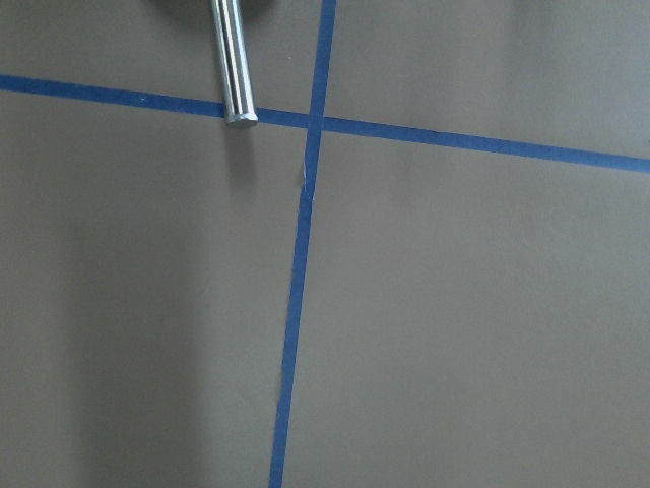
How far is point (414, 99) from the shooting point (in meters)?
0.336

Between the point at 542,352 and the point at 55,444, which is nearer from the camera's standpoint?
the point at 55,444

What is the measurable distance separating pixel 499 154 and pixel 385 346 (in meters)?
0.165

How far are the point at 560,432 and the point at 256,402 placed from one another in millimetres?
240

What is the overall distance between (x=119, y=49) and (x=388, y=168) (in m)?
0.200

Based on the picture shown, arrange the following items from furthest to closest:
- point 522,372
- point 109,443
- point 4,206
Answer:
1. point 522,372
2. point 109,443
3. point 4,206

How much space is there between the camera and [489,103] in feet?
1.123

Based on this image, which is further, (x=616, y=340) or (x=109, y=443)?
(x=616, y=340)

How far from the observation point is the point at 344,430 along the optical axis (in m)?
0.352

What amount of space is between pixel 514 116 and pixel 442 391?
0.213 metres

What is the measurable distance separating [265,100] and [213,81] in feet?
0.121

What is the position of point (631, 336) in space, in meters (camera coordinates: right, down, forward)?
(0.241, 0.074, 0.371)

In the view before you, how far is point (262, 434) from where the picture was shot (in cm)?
34.6

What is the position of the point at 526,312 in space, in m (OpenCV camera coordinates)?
(0.153, 0.054, 0.360)

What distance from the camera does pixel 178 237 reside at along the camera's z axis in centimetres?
32.8

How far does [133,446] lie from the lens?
33.7 centimetres

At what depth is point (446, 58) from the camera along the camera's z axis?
0.336 meters

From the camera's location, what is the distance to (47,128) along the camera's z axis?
0.312 m

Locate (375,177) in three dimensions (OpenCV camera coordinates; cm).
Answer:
(3.5, -4.7, 33.8)

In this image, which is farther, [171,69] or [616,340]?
[616,340]

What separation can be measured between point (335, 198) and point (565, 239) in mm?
179

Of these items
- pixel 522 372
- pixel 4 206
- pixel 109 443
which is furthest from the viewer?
pixel 522 372

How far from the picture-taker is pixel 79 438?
33.2cm
